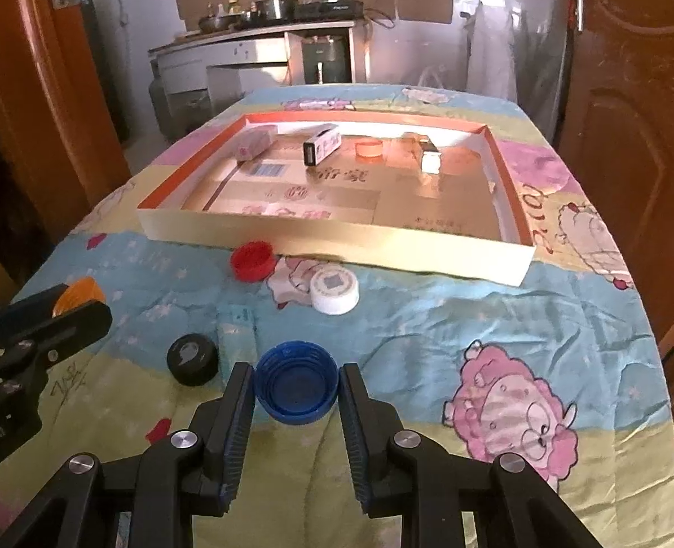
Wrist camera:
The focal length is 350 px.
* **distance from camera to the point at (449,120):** 14.0 inches
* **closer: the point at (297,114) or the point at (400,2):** the point at (297,114)
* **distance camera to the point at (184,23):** 71.3 inches
